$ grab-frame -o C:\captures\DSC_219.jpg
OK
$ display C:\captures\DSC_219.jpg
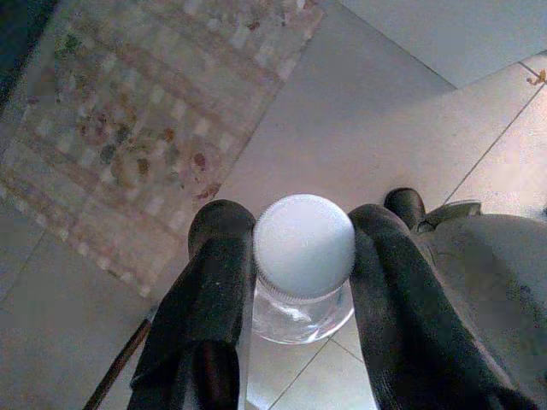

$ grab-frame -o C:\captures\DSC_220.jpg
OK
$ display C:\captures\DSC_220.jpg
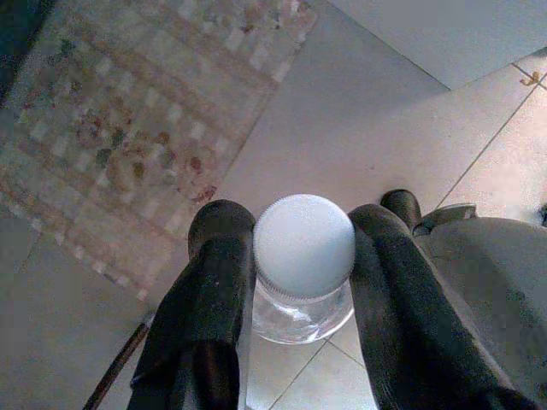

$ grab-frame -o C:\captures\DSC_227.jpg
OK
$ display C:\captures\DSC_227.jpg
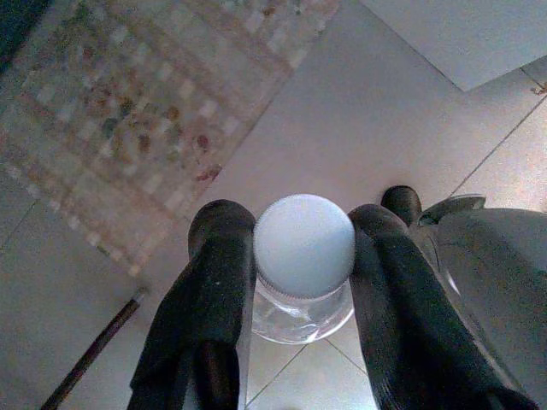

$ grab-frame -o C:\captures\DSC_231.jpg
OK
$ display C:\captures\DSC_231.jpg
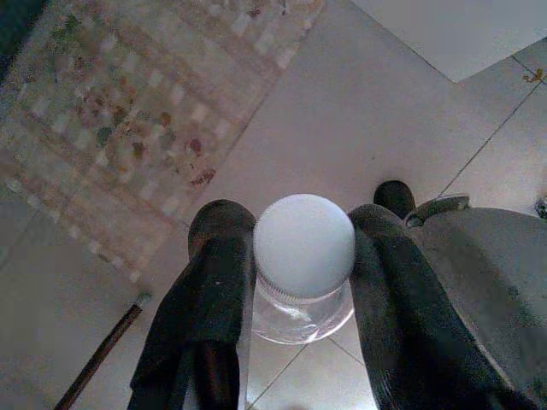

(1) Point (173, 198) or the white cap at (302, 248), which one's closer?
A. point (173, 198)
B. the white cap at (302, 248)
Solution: B
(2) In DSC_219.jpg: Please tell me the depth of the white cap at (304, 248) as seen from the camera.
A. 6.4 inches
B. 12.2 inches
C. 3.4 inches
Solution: C
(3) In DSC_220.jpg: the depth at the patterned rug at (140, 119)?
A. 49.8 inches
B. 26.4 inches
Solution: B
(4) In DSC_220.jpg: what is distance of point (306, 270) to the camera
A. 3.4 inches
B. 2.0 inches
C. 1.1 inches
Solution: A
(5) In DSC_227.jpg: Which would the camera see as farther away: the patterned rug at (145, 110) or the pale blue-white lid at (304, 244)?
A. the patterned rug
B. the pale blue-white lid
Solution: A
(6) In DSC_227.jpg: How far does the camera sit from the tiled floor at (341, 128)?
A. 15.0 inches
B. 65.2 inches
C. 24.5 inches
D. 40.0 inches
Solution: C
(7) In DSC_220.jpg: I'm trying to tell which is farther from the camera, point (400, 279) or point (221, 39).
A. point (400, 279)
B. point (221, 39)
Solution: B
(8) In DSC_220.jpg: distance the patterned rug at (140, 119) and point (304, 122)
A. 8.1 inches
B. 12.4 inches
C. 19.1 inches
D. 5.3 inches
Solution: B
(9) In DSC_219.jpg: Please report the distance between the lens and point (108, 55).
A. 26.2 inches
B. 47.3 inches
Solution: A
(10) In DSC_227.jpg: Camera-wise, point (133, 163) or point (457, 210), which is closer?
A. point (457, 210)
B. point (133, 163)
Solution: A
